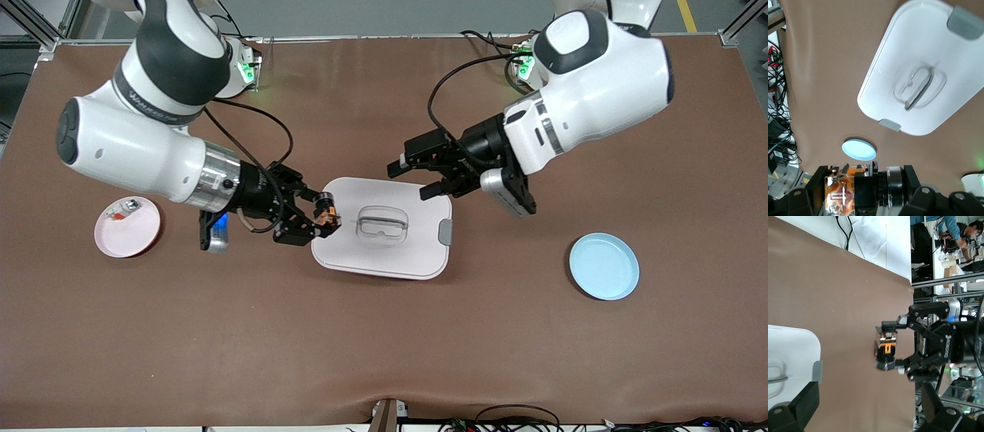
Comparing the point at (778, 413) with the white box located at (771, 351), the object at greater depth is the white box located at (771, 351).
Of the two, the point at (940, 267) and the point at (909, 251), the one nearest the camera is the point at (909, 251).
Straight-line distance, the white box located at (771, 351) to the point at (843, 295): 438 millimeters.
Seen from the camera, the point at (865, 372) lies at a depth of 897 millimeters.
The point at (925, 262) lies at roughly 2143 millimeters from the camera.
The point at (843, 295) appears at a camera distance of 788 millimeters.
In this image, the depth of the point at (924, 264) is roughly 2266 millimeters.
